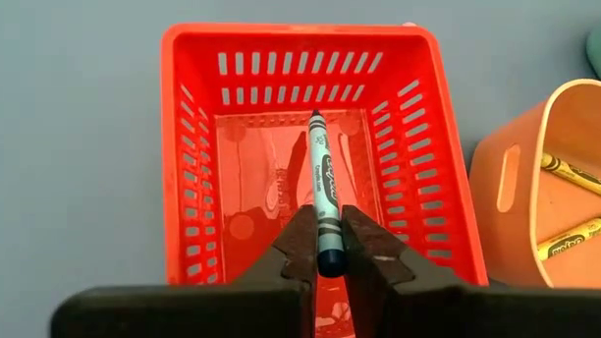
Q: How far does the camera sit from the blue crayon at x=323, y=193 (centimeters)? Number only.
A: 11.3
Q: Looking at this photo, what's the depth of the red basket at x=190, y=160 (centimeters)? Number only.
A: 12.5
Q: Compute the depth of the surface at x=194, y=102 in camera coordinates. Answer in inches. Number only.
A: 5.4
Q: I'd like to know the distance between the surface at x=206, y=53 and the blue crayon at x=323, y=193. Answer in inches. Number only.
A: 2.9
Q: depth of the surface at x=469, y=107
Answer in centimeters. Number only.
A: 20.3
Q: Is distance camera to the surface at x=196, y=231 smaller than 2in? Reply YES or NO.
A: NO.
